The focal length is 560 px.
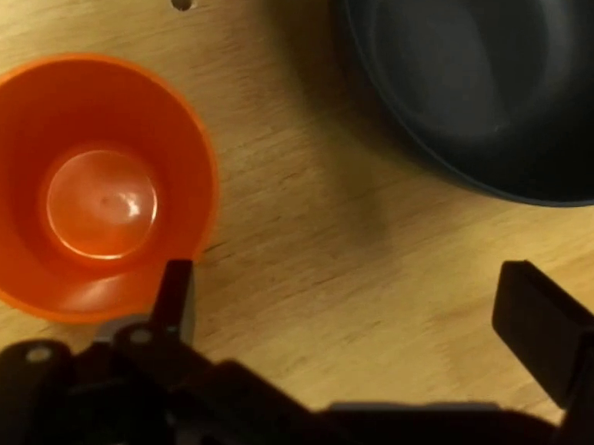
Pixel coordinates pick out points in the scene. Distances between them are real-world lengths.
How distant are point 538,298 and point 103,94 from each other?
0.504 ft

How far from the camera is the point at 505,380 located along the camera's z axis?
0.285m

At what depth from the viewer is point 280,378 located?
257 mm

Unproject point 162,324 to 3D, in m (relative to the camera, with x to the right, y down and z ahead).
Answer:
(-0.029, 0.022, 0.121)

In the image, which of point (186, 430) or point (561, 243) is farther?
point (561, 243)

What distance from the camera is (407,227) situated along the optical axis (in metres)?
0.274

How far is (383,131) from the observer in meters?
0.236

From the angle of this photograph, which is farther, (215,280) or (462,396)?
(462,396)

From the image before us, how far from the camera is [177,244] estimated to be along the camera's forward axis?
209 millimetres

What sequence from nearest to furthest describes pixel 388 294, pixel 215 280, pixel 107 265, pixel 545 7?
pixel 107 265 < pixel 215 280 < pixel 388 294 < pixel 545 7

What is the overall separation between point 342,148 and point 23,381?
195 mm

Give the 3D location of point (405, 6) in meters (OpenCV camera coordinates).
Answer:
(0.051, -0.103, 0.274)

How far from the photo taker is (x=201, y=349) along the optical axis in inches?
9.76

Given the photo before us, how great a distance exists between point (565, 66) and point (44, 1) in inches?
9.73

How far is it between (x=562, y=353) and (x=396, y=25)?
0.607 feet

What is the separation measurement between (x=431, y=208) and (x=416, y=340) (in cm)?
6.3

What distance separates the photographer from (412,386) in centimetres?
27.2

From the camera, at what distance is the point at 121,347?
10.8 centimetres

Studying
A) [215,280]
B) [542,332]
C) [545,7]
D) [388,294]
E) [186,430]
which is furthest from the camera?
[545,7]

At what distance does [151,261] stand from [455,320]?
14.9cm

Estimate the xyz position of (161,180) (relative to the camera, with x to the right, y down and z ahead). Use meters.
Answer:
(-0.057, -0.018, 0.232)

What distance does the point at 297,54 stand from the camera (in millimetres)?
262
